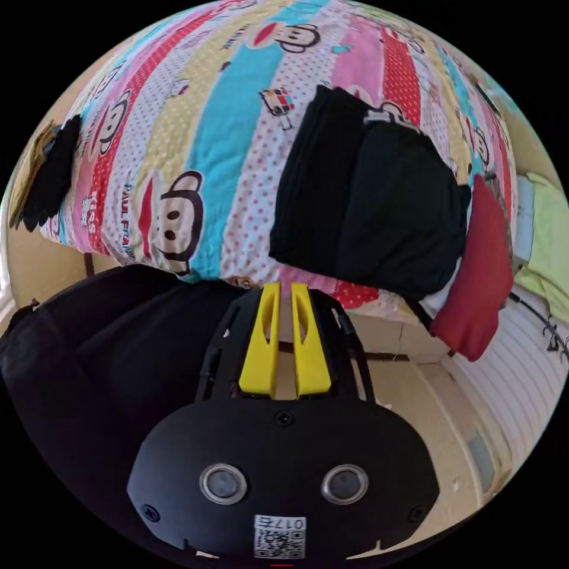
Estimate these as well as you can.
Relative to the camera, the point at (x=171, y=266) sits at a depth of 258 millimeters.
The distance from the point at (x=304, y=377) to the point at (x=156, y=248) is 331 millimeters.
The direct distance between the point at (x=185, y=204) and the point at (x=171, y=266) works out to 112 millimeters.
